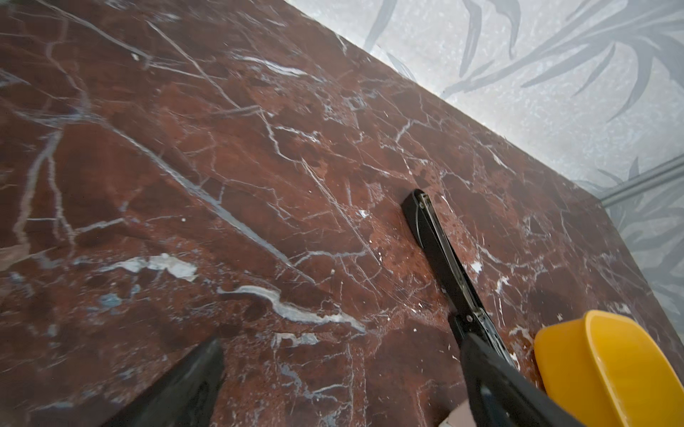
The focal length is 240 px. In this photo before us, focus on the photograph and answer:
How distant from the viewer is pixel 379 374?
20.2 centimetres

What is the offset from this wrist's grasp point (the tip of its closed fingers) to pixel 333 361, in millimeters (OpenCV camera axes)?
(-5, 61, 98)

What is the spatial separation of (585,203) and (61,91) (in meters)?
0.96

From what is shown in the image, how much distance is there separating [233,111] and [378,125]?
0.21 metres

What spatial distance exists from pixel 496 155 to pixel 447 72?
201 millimetres

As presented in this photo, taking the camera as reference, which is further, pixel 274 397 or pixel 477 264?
pixel 477 264

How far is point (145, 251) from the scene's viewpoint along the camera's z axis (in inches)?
6.78

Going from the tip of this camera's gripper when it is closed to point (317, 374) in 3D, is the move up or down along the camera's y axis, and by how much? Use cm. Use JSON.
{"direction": "down", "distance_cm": 6.5}

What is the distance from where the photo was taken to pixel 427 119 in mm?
454

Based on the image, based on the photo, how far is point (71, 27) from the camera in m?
0.23

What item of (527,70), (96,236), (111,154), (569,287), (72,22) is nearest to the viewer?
(96,236)

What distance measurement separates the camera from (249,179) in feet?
0.77

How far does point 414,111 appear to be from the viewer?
17.52 inches

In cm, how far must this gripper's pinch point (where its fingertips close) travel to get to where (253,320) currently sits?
11.2

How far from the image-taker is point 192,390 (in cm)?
7.8

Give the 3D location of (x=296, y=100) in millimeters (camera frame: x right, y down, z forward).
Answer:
(-59, -138, 318)

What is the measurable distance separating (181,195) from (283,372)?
154 mm

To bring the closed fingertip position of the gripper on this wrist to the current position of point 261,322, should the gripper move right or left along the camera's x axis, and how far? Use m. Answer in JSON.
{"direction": "left", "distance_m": 0.060}

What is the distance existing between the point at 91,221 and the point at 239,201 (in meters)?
0.10

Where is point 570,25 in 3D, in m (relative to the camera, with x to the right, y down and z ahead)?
(0.425, -0.324, 0.443)

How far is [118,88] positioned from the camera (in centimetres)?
22.1

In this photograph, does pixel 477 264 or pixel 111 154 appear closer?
pixel 111 154

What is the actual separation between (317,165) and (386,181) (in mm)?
98

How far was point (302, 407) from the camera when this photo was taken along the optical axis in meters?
0.17

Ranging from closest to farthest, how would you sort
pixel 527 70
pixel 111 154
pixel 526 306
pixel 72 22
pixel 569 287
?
pixel 111 154 < pixel 72 22 < pixel 526 306 < pixel 569 287 < pixel 527 70

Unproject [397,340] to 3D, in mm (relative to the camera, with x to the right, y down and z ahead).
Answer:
(53, 111, 224)

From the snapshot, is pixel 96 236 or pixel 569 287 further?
pixel 569 287
